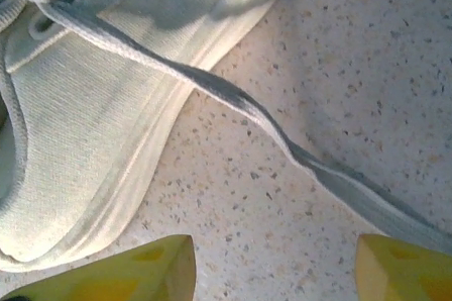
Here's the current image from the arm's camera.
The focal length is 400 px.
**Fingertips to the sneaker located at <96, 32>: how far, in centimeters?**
9.2 cm

